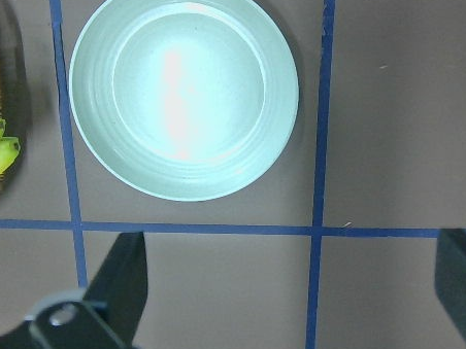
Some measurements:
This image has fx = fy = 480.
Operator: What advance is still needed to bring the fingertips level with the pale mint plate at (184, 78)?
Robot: 277 millimeters
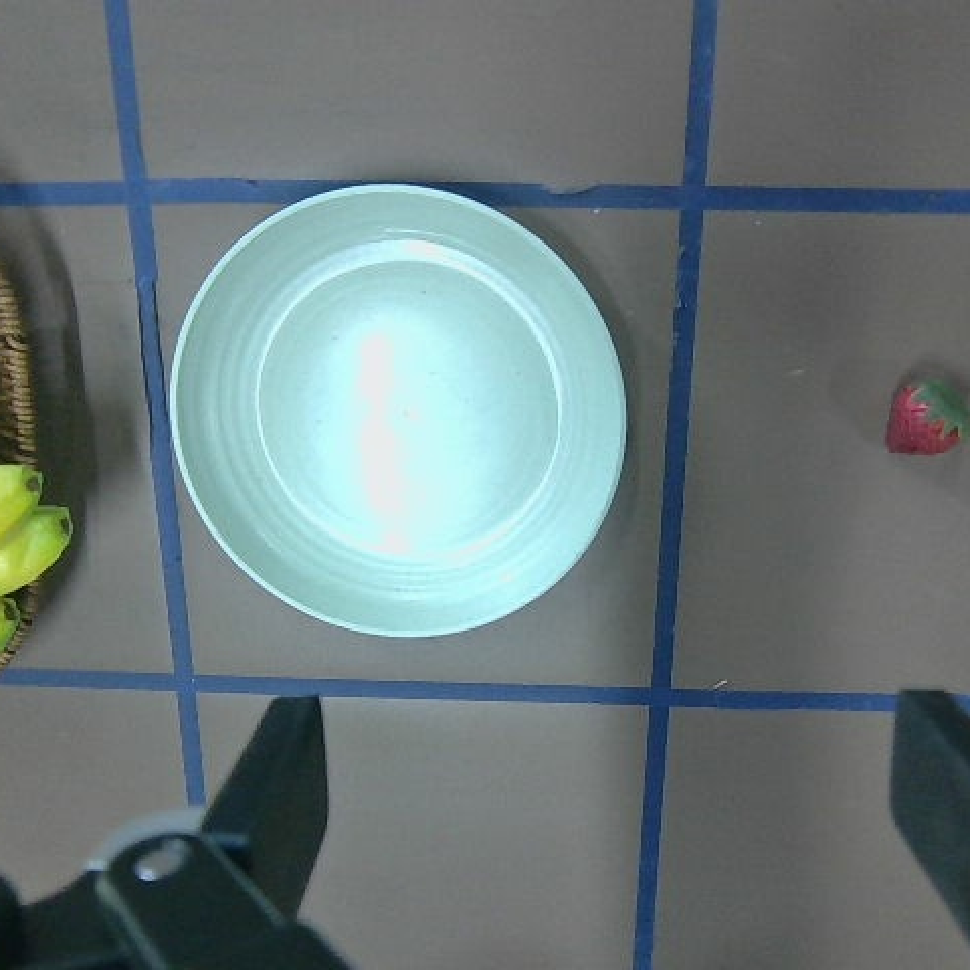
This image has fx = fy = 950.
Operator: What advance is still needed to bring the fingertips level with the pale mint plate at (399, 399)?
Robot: 271 millimeters
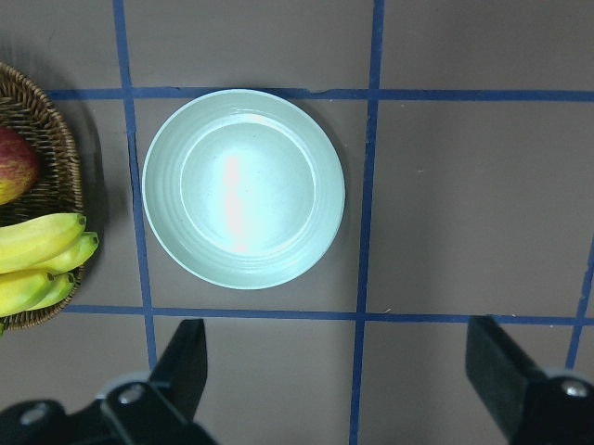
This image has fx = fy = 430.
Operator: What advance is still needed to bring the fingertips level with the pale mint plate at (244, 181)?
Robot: 284 millimeters
